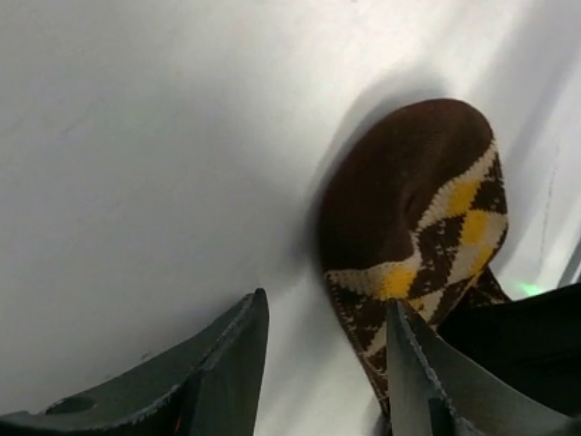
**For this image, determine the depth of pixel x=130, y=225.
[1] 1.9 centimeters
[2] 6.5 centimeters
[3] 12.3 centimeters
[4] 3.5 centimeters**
3

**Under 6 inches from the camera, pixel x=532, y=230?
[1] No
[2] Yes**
1

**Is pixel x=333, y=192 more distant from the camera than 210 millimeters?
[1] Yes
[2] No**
2

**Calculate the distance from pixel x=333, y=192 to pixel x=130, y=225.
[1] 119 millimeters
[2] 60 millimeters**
2

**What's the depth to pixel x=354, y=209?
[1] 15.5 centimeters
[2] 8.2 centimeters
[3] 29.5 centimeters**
1

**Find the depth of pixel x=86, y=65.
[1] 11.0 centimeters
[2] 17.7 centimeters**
1

